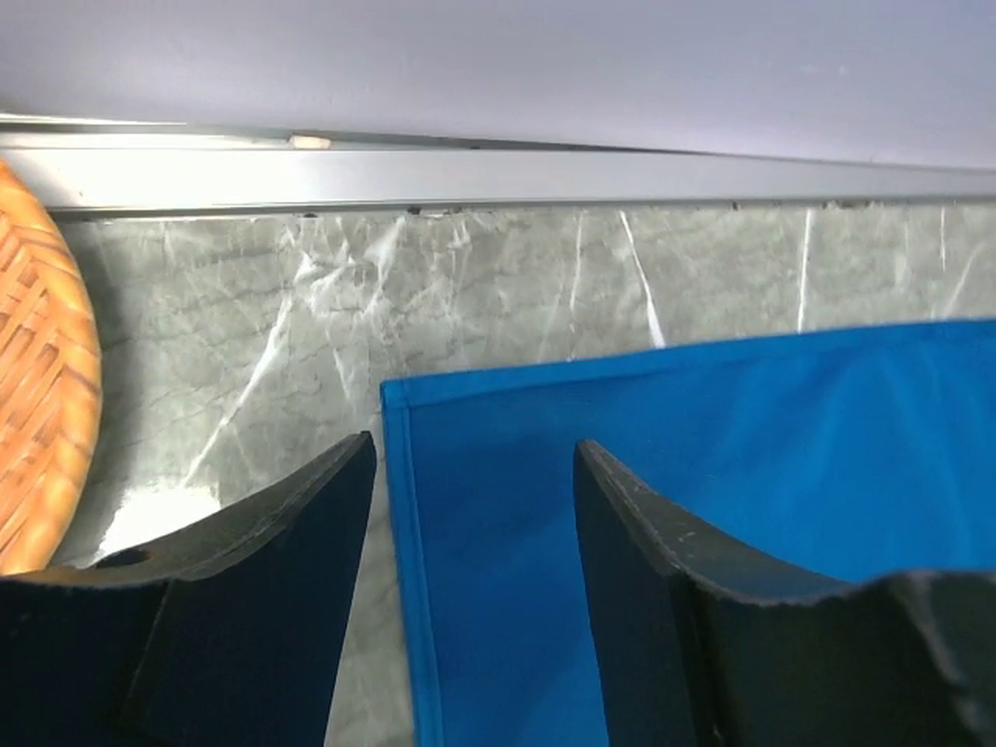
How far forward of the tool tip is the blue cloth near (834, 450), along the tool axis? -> 5.5 centimetres
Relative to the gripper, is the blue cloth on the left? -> No
